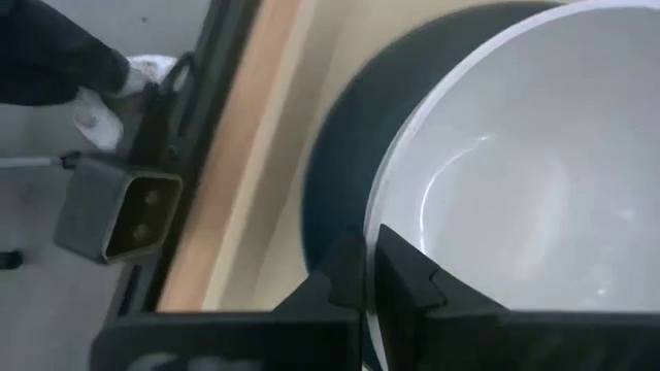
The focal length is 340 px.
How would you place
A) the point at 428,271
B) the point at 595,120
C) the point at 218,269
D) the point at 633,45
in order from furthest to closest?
the point at 218,269 → the point at 595,120 → the point at 633,45 → the point at 428,271

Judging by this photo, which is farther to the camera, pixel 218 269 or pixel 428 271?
pixel 218 269

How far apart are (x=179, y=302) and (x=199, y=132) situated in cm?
9.9

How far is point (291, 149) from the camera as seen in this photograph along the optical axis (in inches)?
7.07

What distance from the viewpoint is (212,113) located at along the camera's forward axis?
190mm

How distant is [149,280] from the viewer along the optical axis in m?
0.191

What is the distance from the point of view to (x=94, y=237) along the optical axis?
141mm

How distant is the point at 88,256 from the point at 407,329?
0.144 meters

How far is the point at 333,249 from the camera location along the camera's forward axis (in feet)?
0.271

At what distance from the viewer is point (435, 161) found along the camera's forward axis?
0.124m

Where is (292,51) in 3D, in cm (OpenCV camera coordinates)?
(-1.9, -6.8, 16.9)

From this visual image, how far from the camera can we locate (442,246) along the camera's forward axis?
133 millimetres

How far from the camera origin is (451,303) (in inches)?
2.32

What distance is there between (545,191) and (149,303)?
0.212 metres

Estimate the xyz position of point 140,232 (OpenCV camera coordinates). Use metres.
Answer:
(-0.092, 0.023, 0.161)

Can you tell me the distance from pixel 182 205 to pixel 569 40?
190 millimetres

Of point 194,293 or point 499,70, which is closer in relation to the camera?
point 499,70
